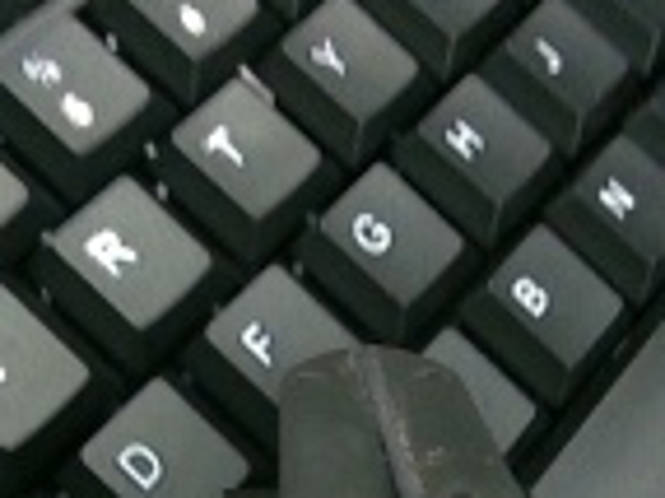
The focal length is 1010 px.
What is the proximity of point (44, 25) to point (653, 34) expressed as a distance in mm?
81

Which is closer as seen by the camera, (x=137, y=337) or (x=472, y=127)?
(x=137, y=337)

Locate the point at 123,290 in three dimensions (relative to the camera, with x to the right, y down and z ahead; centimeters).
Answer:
(-2.3, 0.5, 10.8)

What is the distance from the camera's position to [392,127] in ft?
0.42

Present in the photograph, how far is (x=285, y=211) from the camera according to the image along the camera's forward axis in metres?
0.12

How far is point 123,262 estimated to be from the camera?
110 millimetres

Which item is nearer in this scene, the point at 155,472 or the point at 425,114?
the point at 155,472

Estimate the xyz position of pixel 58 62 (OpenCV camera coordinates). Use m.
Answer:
(-0.032, -0.021, 0.117)

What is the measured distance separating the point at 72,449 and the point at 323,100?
5.1 cm

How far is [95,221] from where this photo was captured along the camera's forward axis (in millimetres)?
111

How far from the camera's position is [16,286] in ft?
0.35

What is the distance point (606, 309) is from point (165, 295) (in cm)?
5.4

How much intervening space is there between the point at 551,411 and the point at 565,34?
5.1 centimetres

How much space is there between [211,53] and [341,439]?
5.9 cm

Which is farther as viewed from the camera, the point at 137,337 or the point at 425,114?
the point at 425,114

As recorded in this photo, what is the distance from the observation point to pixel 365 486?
76 mm

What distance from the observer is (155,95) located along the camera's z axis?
12.0 cm

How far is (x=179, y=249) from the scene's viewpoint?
0.369 feet

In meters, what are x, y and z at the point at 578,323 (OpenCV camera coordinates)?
(0.029, 0.009, 0.123)

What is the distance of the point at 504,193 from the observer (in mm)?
127
